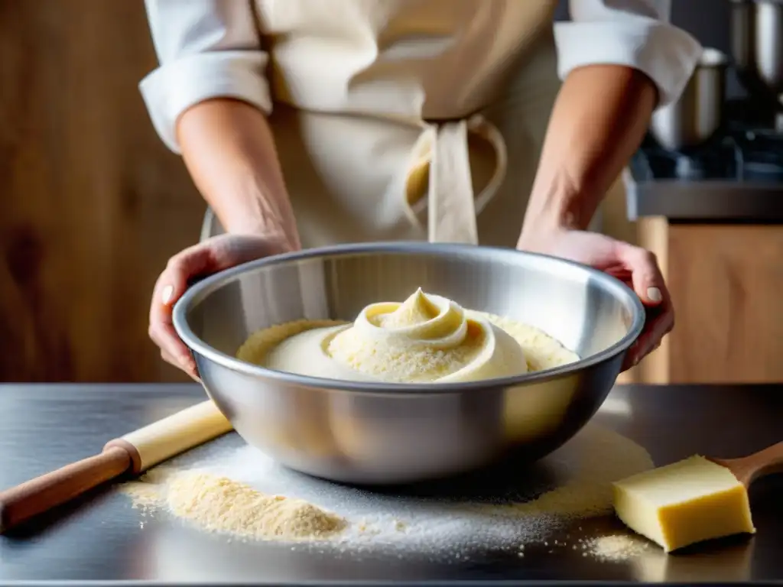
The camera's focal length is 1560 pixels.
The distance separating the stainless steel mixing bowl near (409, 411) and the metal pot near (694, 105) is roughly 4.2 ft.
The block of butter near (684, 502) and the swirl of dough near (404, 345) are 0.7 ft apart.
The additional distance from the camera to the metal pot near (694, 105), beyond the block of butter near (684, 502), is 3.7 ft.
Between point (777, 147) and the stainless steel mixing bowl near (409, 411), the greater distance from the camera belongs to point (777, 147).
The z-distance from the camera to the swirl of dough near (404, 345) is 3.7 ft.
